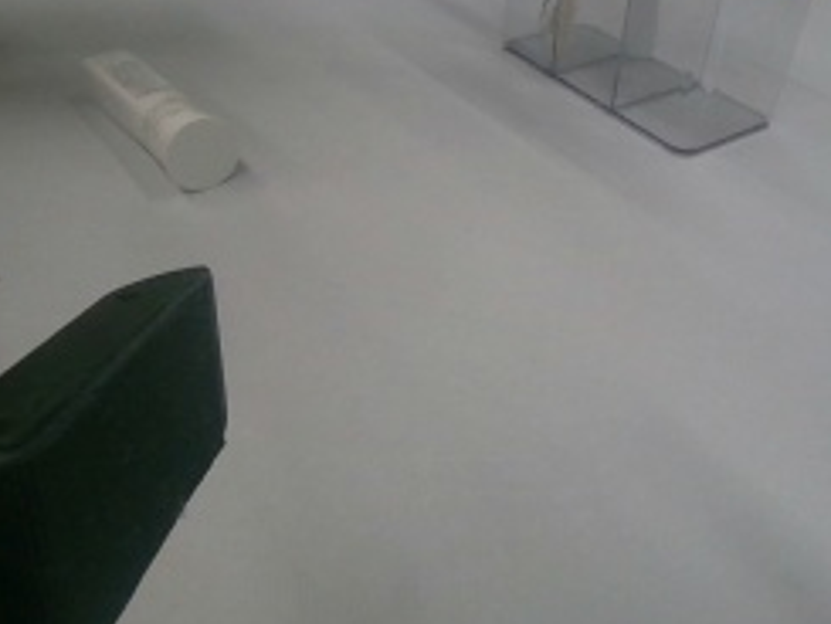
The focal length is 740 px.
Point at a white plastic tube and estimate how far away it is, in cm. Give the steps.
Location: (174, 130)
Endpoints: (136, 138), (179, 95)
Size in the image = √((179 − 136)² + (138 − 95)²) = 61 px
True size ≈ 2.2 cm
Depth = focal length × true size / size in the image = 740 × 2.2 / 61 = 26.7 cm
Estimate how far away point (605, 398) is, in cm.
19.5
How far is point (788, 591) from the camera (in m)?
0.155
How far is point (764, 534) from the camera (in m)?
0.166
